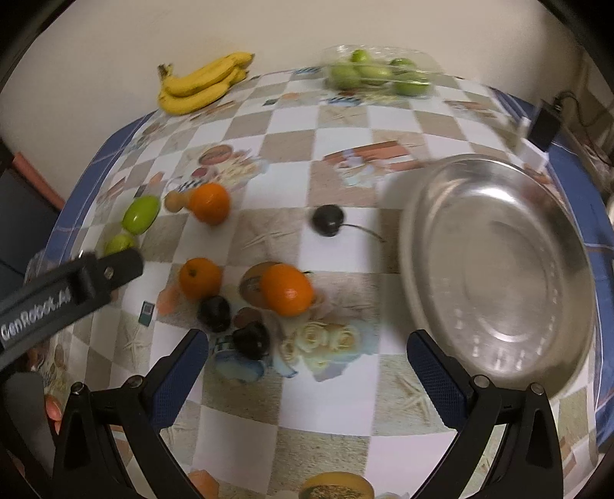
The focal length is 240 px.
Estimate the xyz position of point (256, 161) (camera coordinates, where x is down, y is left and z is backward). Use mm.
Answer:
(-118, 56, -249)

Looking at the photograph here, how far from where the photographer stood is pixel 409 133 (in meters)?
0.232

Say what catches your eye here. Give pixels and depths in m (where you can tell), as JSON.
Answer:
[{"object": "charger block", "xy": [543, 125]}, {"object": "steel platter", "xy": [495, 269], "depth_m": 0.156}, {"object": "stem", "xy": [327, 220], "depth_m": 0.181}]

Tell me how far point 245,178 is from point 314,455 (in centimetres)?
26.6

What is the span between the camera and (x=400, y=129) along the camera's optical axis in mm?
236

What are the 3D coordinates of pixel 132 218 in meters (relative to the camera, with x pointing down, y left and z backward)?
(-0.053, 0.202, -0.216)

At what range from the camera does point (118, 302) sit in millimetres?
207

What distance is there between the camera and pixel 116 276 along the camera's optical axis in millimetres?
92

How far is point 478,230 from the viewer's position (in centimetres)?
17.2

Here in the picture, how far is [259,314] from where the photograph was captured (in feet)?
0.582

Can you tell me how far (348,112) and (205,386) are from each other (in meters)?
0.345

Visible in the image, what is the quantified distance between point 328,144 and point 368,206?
0.098 m

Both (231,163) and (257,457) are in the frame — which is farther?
(231,163)

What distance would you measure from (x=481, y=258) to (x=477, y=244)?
0.013 meters

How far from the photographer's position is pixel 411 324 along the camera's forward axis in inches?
6.12

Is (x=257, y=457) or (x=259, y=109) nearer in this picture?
(x=257, y=457)

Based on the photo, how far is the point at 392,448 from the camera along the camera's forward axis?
4.69 inches
